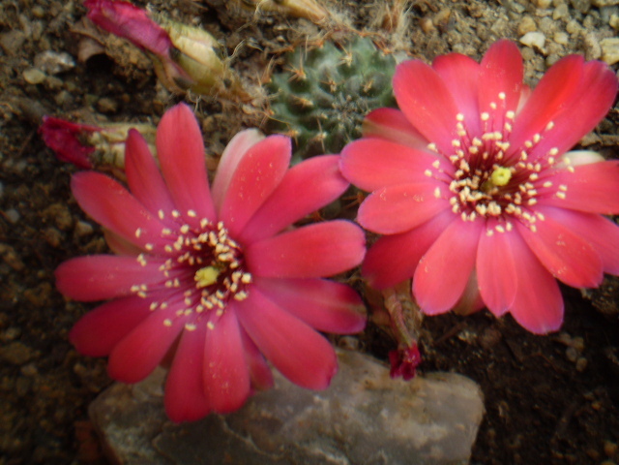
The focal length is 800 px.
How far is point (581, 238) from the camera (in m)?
0.113
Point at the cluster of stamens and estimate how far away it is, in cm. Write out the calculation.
Location: (497, 173)
Edge pixels: (429, 144), (563, 197)
Size in pixels = √((563 − 429)² + (197 − 144)²) = 144 px
True size ≈ 2.2 cm
Depth = focal length × true size ÷ size in pixels = 800 × 2.2 ÷ 144 = 12.2 cm
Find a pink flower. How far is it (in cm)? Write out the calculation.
Location: (216, 267)
Edge pixels: (79, 203), (361, 305)
Size in pixels = √((361 − 79)² + (305 − 203)²) = 300 px
True size ≈ 4.4 cm
Depth = focal length × true size ÷ size in pixels = 800 × 4.4 ÷ 300 = 11.7 cm
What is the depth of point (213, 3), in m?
0.151
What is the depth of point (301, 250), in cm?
11.2
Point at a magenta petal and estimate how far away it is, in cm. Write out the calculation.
Location: (309, 251)
Edge pixels: (247, 262), (365, 241)
Size in pixels = √((365 − 247)² + (262 − 241)²) = 120 px
True size ≈ 1.7 cm
Depth = focal length × true size ÷ size in pixels = 800 × 1.7 ÷ 120 = 11.3 cm
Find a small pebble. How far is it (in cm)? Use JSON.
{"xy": [54, 62], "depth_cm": 14.8}
